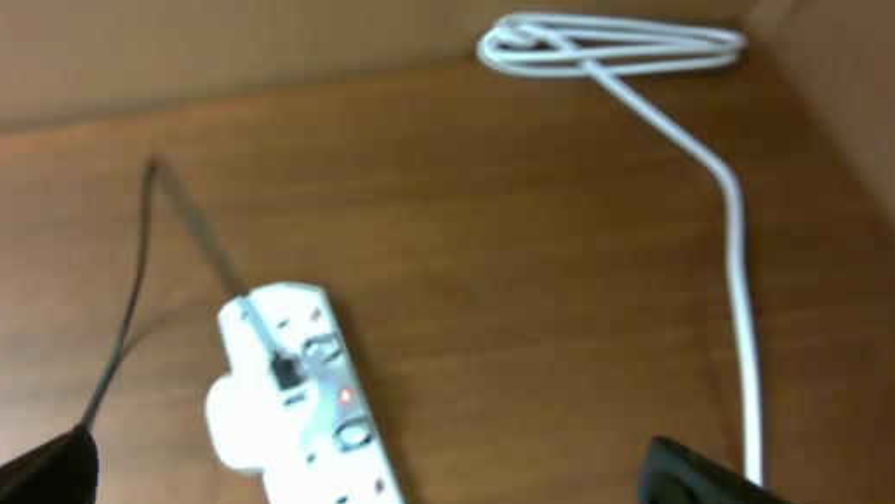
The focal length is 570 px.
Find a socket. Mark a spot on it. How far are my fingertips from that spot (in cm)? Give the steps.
Where the fingertips would meet: at (367, 462), depth ≈ 9.5 cm
Socket: at (313, 449), depth ≈ 30.9 cm
Forward = object depth − fingertip depth = 30.9 − 9.5 = 21.4 cm
Right of the fingertips ≈ -3.0 cm
Down from the fingertips ≈ 7.1 cm
Distance = √(forward² + right² + down²) = √(21.4² + (-3.0)² + 7.1²) = 22.7 cm
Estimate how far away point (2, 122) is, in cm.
45.6
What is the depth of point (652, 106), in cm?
44.6
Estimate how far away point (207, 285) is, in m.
0.39
